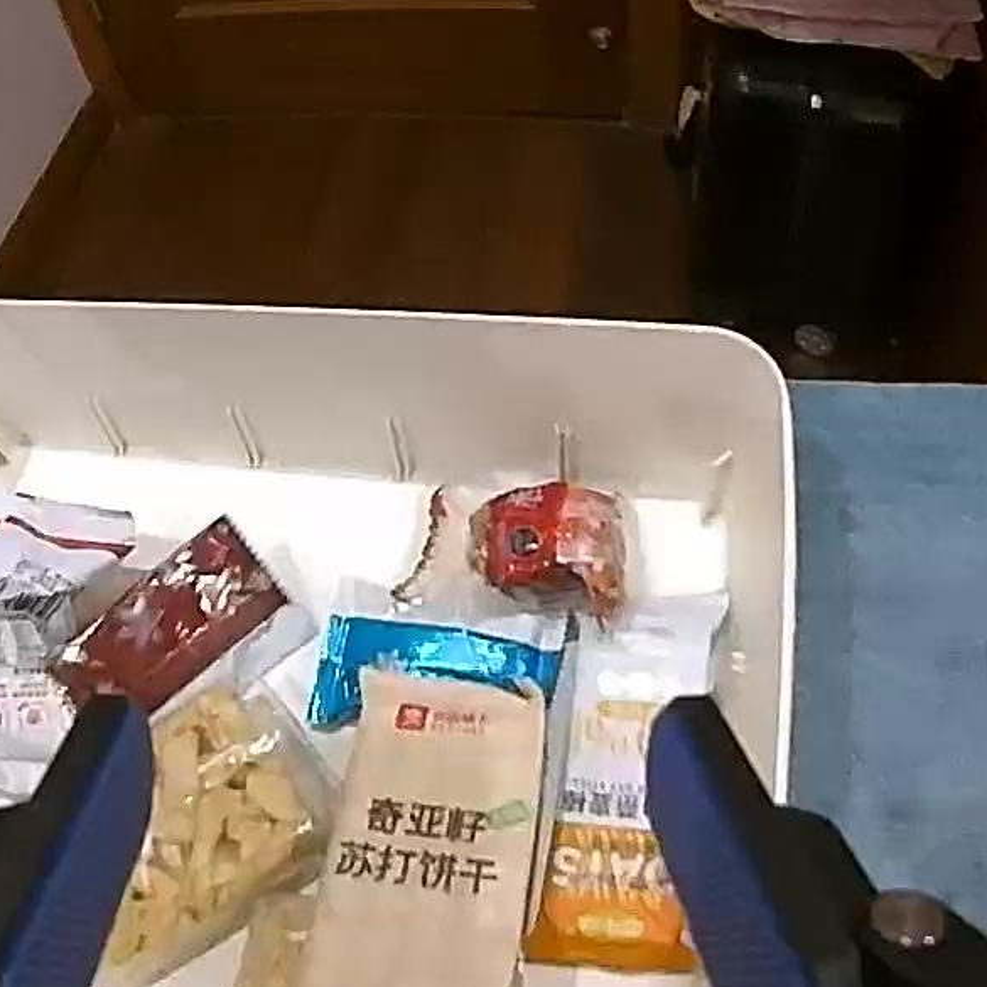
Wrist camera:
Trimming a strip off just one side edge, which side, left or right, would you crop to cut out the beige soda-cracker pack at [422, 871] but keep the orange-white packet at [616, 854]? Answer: Left.
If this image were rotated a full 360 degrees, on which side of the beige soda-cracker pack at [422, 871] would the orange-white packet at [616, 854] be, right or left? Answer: Right.
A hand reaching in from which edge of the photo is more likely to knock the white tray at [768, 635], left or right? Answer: Right.
